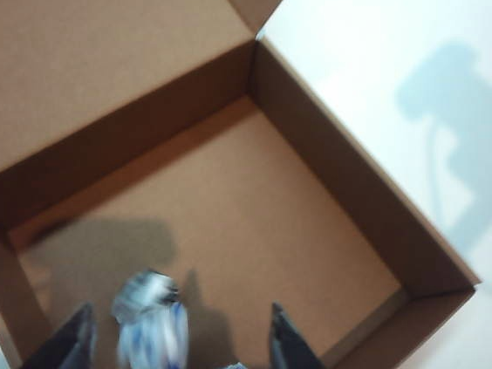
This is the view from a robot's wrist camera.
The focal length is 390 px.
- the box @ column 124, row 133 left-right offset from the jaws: 2.1 inches left
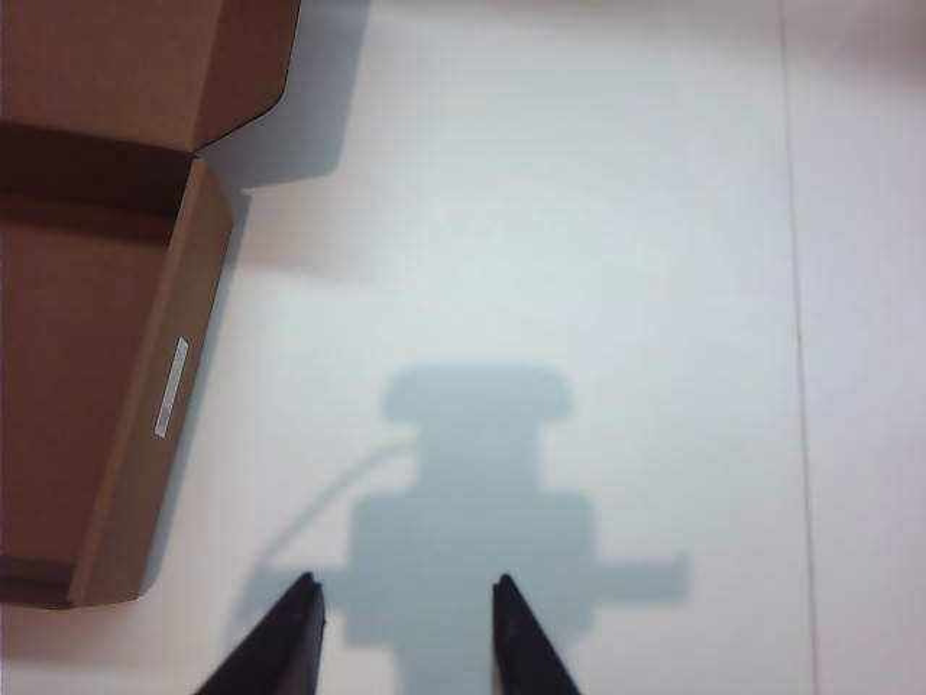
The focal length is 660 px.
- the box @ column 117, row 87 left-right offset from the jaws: 6.0 inches left
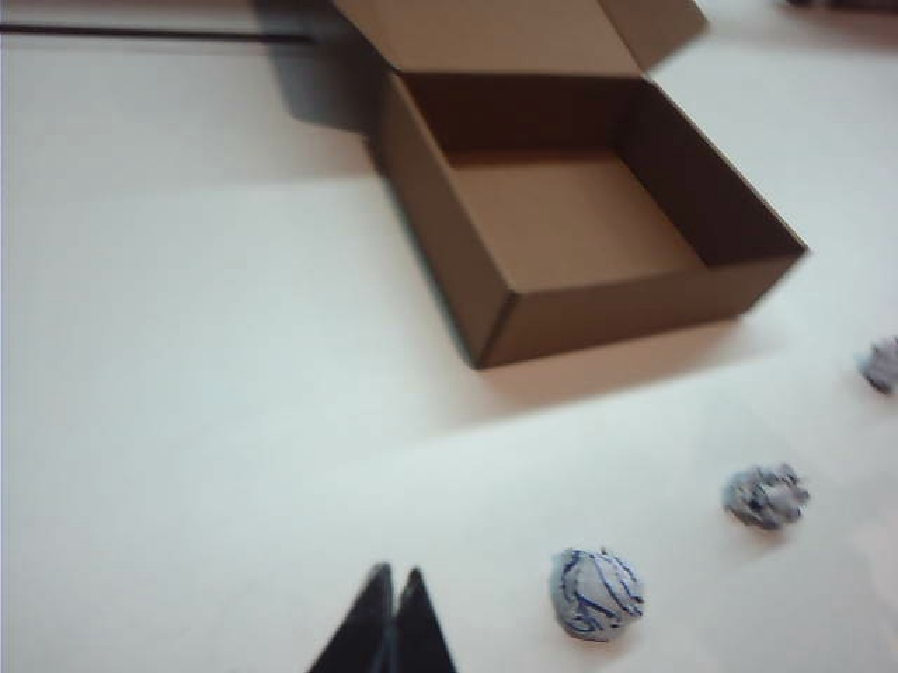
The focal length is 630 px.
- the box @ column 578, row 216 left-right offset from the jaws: 3.5 inches right
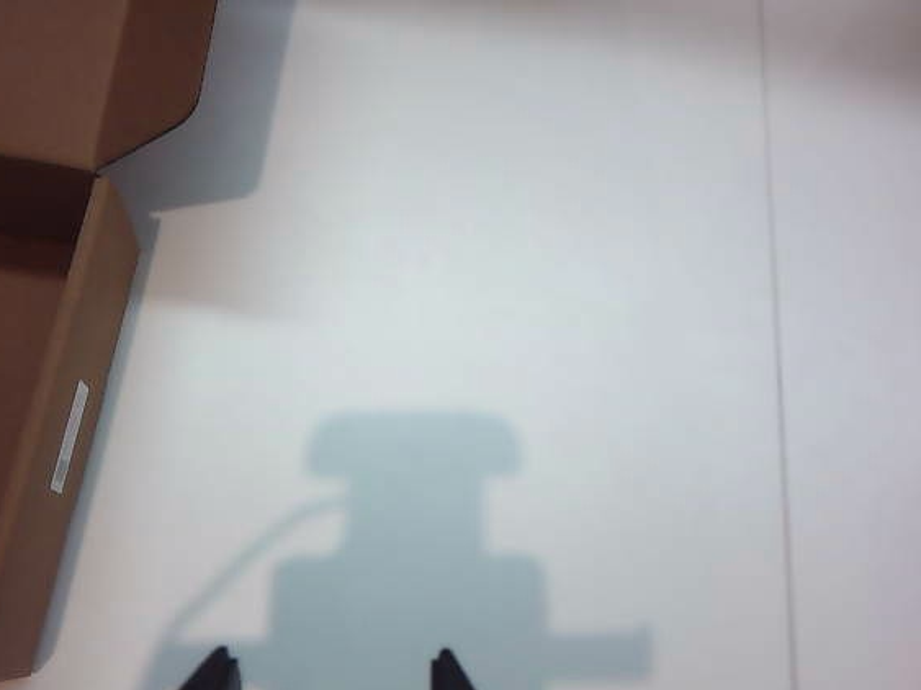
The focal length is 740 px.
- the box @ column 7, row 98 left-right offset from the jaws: 6.0 inches left
